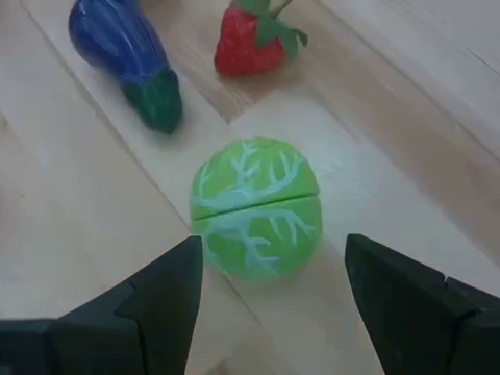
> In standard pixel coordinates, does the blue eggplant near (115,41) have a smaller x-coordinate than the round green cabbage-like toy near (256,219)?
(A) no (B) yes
B
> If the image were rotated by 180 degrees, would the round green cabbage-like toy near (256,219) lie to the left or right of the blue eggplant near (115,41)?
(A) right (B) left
B
